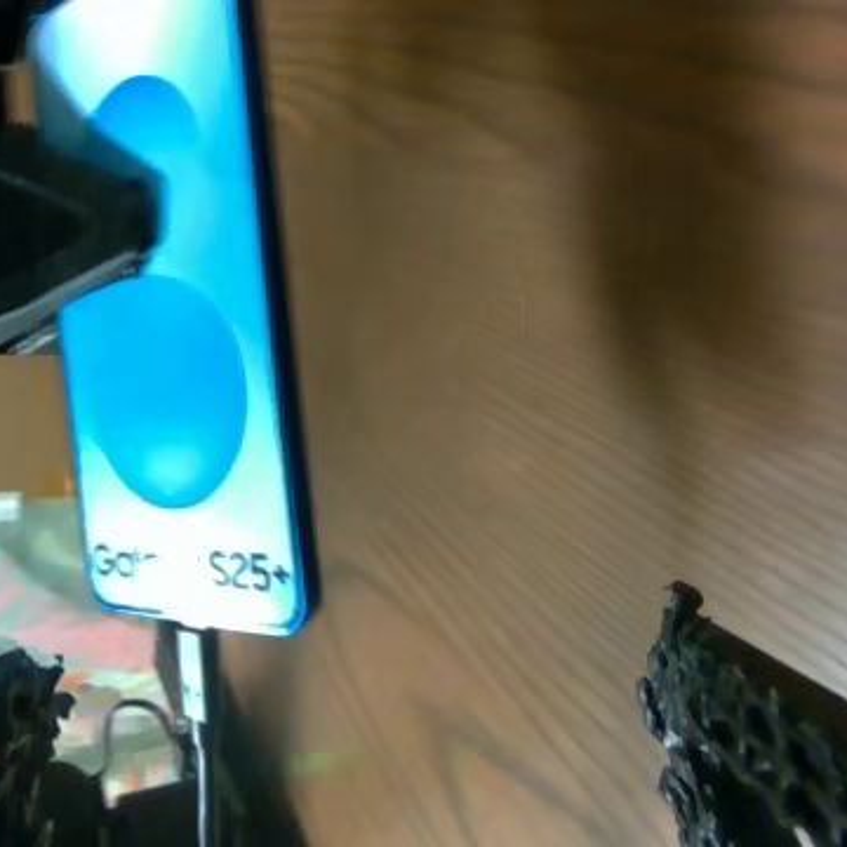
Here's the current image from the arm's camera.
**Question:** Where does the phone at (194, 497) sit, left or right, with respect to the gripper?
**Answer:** left

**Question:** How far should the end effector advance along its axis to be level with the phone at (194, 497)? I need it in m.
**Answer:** 0.082 m

